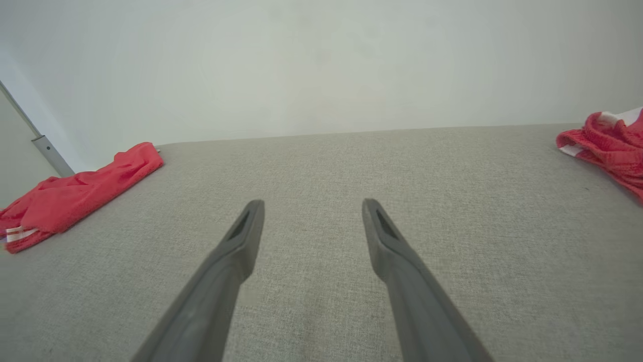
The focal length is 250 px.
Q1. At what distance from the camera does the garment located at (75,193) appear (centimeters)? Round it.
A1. 33 centimeters

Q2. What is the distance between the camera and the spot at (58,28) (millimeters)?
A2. 634 millimeters

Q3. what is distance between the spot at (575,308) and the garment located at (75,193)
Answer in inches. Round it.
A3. 21 inches

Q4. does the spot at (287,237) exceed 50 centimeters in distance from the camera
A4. no

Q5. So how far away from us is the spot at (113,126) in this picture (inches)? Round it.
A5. 30 inches

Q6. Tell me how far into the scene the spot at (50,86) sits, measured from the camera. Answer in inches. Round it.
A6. 30 inches

